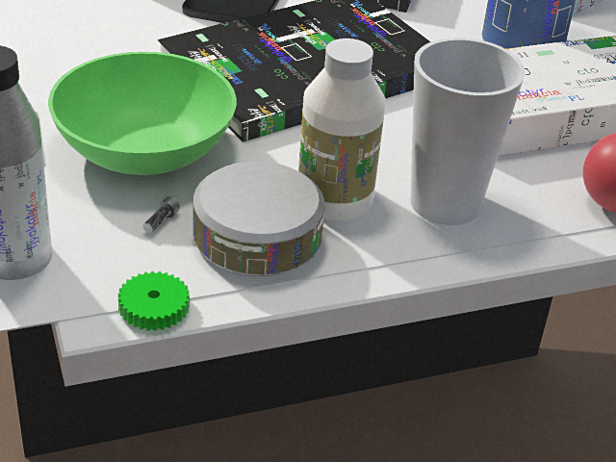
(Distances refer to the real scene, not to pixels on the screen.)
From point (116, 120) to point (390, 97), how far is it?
0.708ft

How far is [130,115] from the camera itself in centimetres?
85.5

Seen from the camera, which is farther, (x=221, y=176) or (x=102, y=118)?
(x=102, y=118)

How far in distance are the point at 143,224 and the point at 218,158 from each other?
101 millimetres

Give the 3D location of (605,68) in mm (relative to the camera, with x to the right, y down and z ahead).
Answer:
(233, -127, 900)

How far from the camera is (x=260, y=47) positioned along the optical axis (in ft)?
3.031

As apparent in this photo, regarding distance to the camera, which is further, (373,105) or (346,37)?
(346,37)

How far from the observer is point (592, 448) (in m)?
1.816

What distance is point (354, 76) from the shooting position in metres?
0.725

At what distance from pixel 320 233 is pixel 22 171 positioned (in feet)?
0.630

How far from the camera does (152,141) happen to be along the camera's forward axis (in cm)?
83.5

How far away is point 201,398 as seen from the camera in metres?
1.770

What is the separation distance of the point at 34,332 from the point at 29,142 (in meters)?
0.959

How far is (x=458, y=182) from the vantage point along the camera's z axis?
0.759 metres

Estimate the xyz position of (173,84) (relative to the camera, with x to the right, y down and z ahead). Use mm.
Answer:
(-100, -110, 859)

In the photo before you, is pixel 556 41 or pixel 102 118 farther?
pixel 556 41

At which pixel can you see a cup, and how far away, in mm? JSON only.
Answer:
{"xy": [459, 124], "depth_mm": 726}

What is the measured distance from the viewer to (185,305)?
2.274 ft

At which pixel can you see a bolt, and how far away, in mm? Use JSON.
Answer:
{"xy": [162, 214], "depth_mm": 761}
